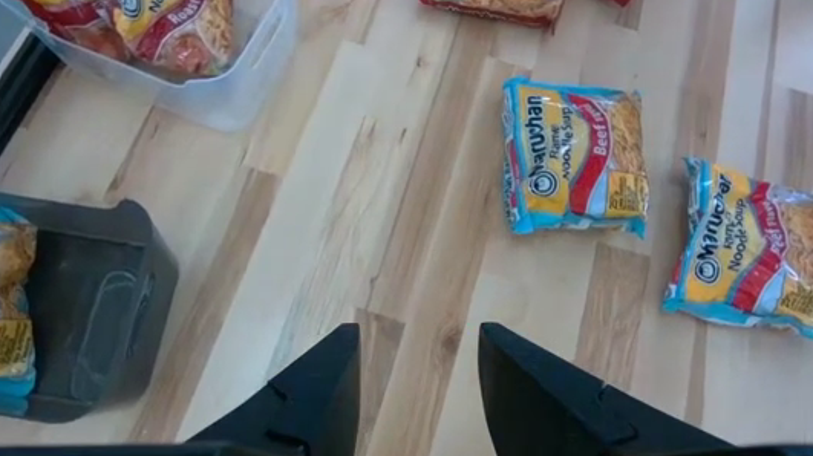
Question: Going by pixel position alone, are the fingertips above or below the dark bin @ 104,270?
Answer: below

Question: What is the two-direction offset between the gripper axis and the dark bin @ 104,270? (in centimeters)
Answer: left: 21.9, down: 8.2

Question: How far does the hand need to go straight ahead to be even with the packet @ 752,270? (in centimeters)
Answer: 25.7

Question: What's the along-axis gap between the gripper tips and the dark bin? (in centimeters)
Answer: 26.0

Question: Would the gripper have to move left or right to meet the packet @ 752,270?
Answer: right

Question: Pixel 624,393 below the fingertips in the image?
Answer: yes

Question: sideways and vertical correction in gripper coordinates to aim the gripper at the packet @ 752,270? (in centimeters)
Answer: right: 28.1, down: 8.1

